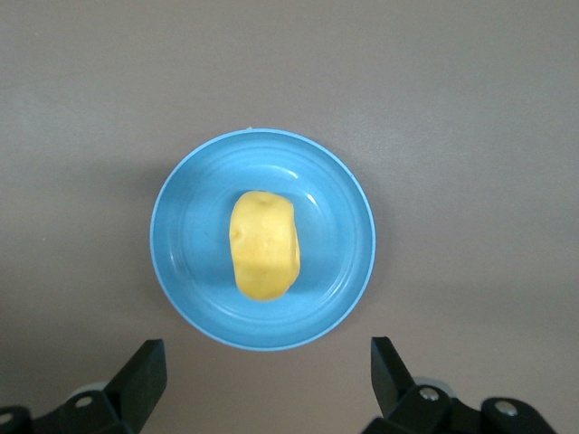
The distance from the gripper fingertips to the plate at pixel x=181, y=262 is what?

about 0.183 m

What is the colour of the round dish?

The round dish is blue.

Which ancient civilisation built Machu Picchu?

The Inca civilisation

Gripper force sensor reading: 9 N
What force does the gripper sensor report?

The gripper sensor reports a force of 9 N.

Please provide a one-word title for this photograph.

Centred

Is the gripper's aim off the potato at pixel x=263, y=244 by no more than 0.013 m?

no

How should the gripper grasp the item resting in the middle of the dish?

Gently, across its narrower sides

